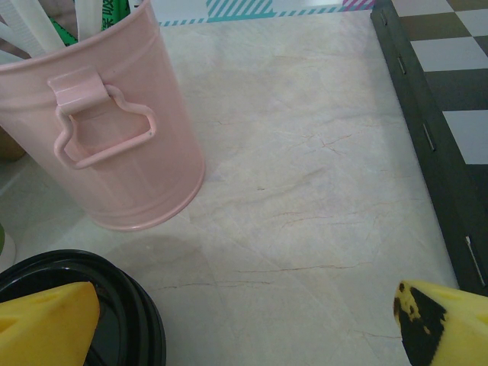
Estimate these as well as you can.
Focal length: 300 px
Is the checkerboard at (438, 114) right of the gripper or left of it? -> Right.
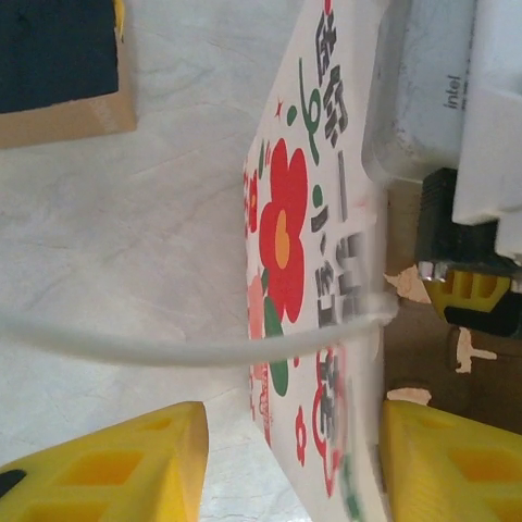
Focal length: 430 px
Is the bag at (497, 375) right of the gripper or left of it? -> Right.
